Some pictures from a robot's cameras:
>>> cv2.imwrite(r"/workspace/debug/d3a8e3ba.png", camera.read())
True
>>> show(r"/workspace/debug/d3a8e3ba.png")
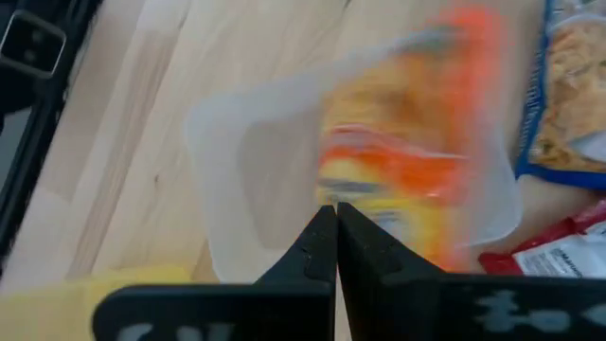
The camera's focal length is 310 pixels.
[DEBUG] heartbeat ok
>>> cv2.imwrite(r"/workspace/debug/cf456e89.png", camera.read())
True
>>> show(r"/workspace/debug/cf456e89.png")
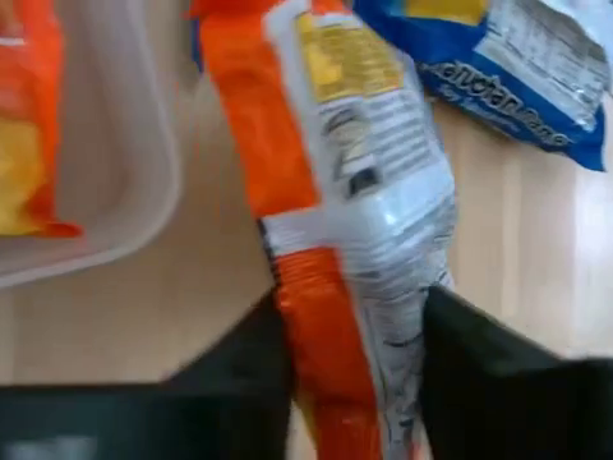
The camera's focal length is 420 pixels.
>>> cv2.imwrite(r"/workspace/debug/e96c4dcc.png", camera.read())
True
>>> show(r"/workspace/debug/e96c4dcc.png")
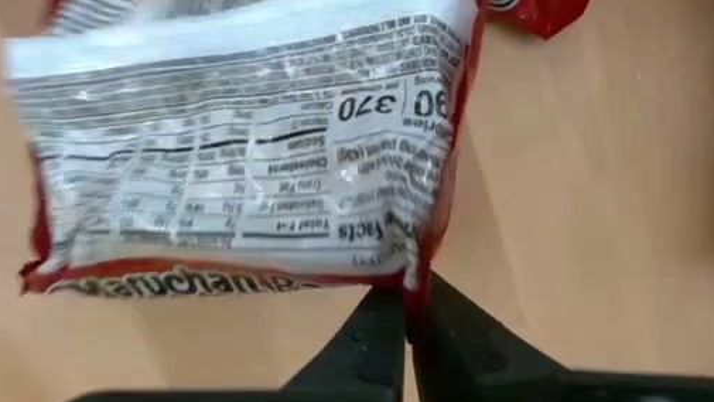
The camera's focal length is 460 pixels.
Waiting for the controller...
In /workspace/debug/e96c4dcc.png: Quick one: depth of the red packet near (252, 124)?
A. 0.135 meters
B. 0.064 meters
A.
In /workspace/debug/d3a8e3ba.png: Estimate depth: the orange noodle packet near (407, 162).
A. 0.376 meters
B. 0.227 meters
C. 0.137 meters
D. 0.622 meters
B.
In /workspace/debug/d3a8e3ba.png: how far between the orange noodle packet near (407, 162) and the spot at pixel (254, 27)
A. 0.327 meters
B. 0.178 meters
B.
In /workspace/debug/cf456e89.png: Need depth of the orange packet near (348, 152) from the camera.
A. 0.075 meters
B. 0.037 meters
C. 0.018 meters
A.
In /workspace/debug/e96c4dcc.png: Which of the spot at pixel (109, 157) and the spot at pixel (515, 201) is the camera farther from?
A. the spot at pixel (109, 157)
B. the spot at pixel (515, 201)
B.
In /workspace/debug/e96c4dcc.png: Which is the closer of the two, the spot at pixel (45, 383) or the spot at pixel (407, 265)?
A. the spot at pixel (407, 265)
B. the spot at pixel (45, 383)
A.
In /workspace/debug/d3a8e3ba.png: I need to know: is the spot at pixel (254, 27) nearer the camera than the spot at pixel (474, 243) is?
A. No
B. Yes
A.
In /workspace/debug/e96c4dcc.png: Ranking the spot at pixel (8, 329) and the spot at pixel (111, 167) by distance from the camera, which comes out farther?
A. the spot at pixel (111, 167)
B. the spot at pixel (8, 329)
B.
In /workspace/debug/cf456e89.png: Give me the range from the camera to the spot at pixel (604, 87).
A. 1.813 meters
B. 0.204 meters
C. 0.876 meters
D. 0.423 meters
B.
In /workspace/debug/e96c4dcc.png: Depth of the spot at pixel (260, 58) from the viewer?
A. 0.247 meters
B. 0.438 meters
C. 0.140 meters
C.
